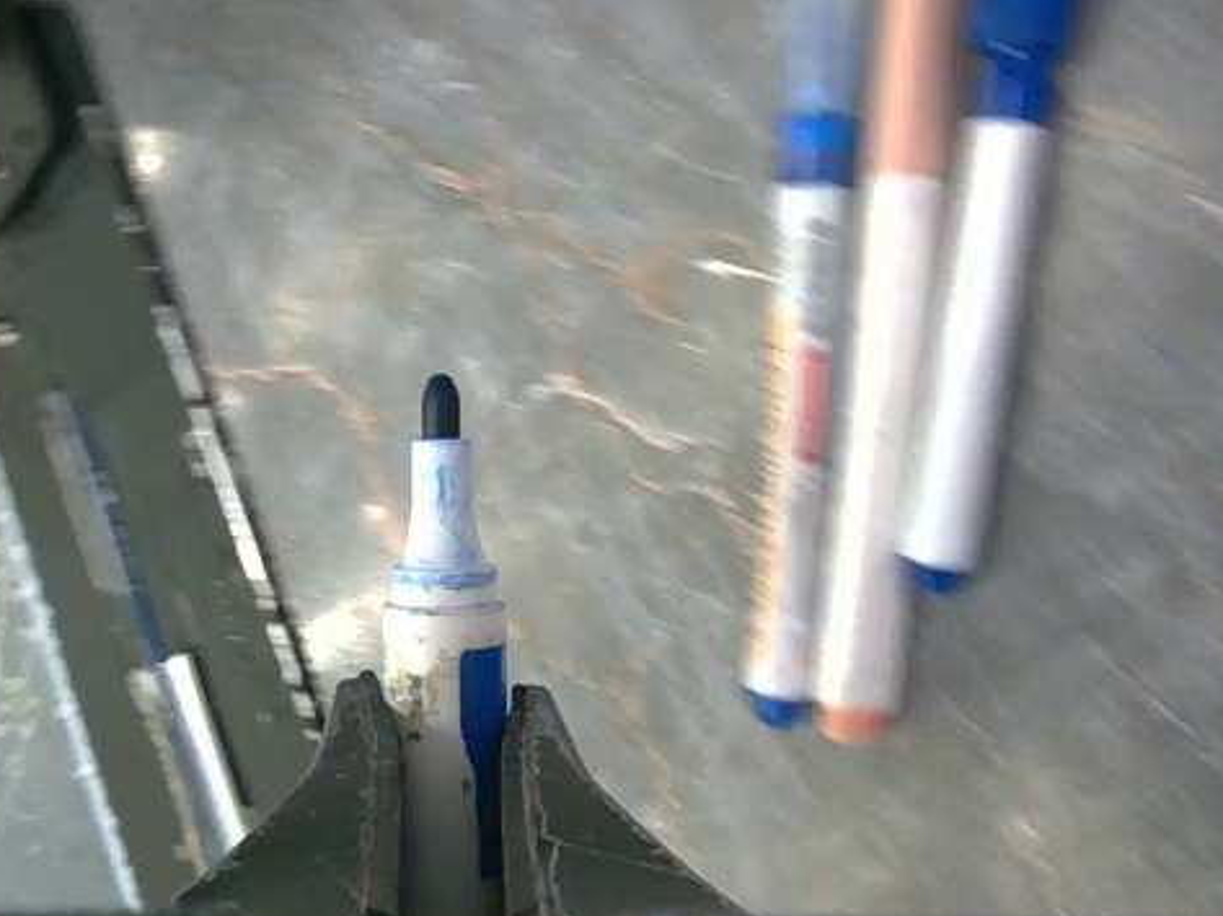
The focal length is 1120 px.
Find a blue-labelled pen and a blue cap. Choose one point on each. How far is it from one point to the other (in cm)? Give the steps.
Blue-labelled pen: at (986, 247), depth ≈ 16.6 cm
Blue cap: at (1032, 19), depth ≈ 15.6 cm
Gap across the image ≈ 2.9 cm
Depth gap = 16.6 − 15.6 = 1.0 cm
Distance = √(gap across the image² + depth gap²) = √(2.9² + 1.0²) = 3.1 cm
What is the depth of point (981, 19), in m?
0.16
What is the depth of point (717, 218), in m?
0.20
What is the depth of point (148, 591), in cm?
34.5
